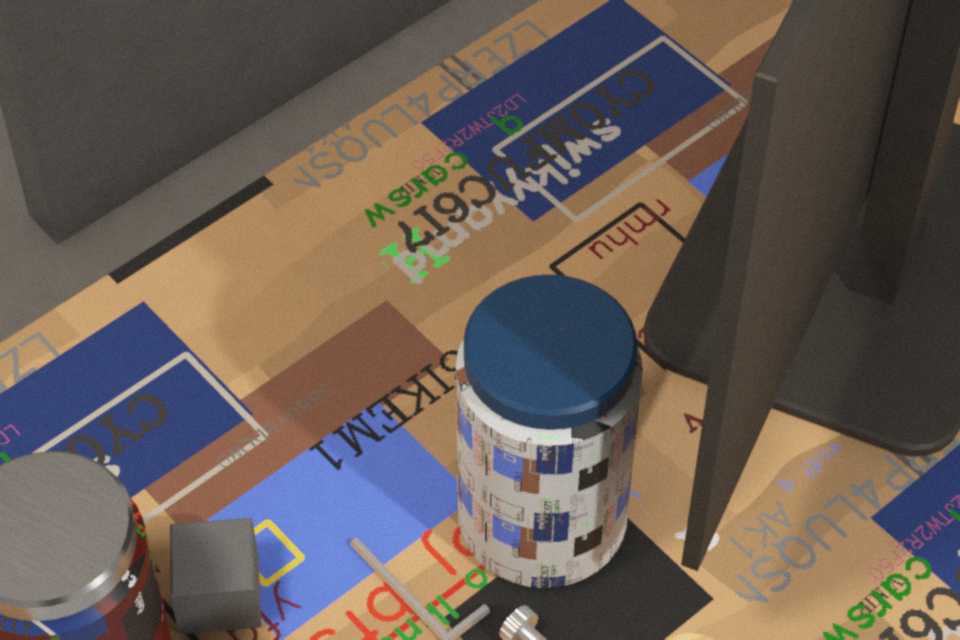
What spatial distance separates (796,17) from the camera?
72.8cm

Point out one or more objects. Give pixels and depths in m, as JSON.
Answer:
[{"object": "cube", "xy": [215, 575], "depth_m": 1.012}, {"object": "hex key", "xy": [414, 601], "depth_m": 1.043}]

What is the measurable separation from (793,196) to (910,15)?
18.3cm

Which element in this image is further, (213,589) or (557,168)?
(557,168)

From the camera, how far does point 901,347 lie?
3.694 feet

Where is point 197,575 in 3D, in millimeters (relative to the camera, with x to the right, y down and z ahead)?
(-131, 119, 1012)

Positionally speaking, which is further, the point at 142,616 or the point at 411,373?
the point at 411,373

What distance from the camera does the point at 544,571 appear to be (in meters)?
1.034

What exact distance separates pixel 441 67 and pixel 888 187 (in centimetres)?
29.8

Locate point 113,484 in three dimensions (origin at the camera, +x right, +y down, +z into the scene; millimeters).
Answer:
(-156, 70, 929)

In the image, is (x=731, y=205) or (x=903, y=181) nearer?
(x=903, y=181)

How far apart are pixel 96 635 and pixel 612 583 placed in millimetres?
262

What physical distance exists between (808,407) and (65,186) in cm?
123.2

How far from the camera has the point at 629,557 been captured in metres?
1.063

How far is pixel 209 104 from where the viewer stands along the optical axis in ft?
7.388

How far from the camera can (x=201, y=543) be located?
1.023m

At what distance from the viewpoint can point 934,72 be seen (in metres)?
1.004

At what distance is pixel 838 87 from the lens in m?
0.855
